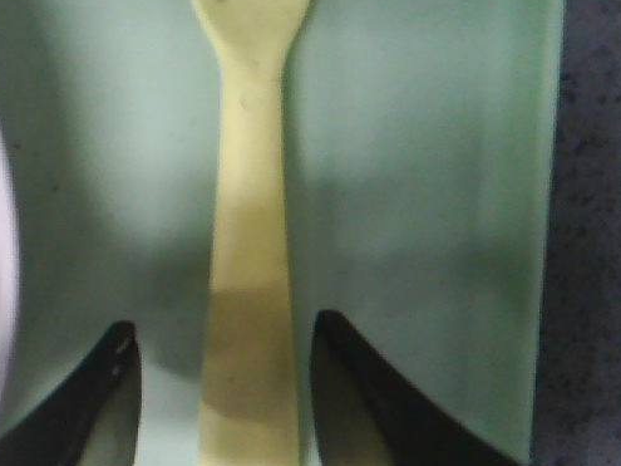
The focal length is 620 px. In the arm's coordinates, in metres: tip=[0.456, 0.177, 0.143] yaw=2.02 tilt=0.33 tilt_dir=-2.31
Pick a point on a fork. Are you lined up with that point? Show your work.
Fork: at (250, 222)
Where the gripper would land: (245, 346)
Offset right in the picture ≈ 0.001 m
Offset up in the picture ≈ 0.026 m
Picture right, in the arm's axes = (cos(yaw), sin(yaw)) = (cos(2.02), sin(2.02)) = (-0.434, 0.901)
Picture up, in the arm's axes = (-sin(yaw), cos(yaw)) = (-0.901, -0.434)
Move = offset right * picture right + offset up * picture up = 0.001 * (-0.434, 0.901) + 0.026 * (-0.901, -0.434) = (-0.024, -0.010) m
New position = tip + move = (0.456, 0.177) + (-0.024, -0.010) = (0.432, 0.167) m
Length of the move = sqrt((-0.024)^2 + (-0.010)^2) = 0.026 m
Lined up (within 0.02 m)? 0.026 >= 0.02, so no
